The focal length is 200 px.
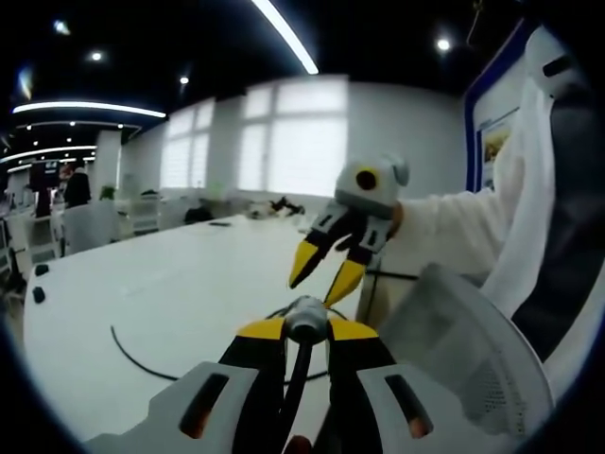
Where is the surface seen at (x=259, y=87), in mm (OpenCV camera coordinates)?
(-665, -2052, 2318)

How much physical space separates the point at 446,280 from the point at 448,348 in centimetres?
9.0

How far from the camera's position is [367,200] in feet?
0.731

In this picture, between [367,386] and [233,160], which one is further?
[233,160]

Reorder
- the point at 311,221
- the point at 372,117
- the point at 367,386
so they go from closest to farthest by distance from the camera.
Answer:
the point at 367,386
the point at 311,221
the point at 372,117

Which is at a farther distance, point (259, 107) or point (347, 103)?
point (259, 107)

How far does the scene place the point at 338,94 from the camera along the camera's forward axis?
2.057 meters

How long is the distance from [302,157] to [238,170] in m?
0.950

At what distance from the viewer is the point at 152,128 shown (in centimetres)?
306.2

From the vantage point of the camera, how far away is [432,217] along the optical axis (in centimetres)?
26.8

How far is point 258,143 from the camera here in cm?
248.7

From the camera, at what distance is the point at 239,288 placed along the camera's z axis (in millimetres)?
552

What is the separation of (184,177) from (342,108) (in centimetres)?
277.9

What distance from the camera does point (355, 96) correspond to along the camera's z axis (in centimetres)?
199.0

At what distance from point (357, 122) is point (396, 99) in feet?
1.963

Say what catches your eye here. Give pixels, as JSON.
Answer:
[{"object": "table", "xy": [142, 360]}]

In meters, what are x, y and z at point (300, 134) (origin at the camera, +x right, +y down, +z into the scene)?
(-0.066, -1.181, 2.310)

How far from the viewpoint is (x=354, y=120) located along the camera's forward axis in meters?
2.068
